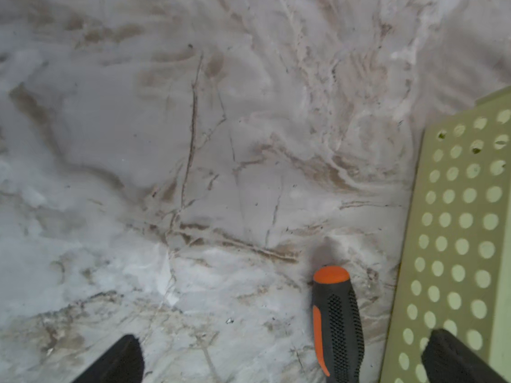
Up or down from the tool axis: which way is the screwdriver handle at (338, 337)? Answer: down
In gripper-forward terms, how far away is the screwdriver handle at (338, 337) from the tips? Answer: 59 mm
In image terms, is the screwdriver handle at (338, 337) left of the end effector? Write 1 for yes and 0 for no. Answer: 0
